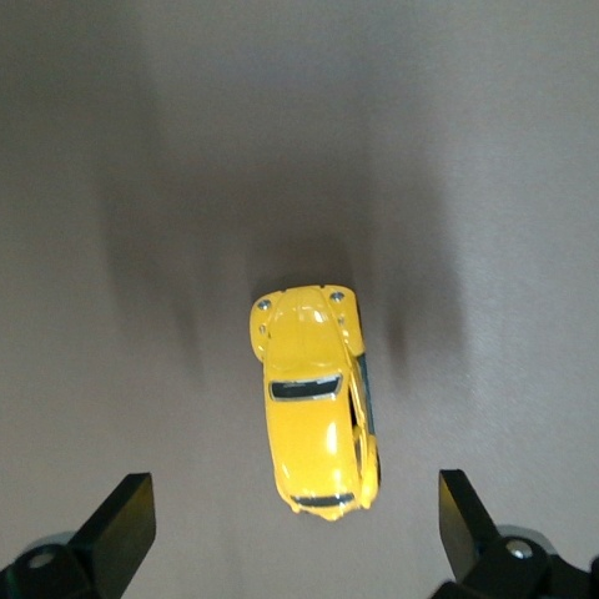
Q1. What's the spacing between the jaw tips and the car at pixel column 313, row 399?
A1. 2.8 cm

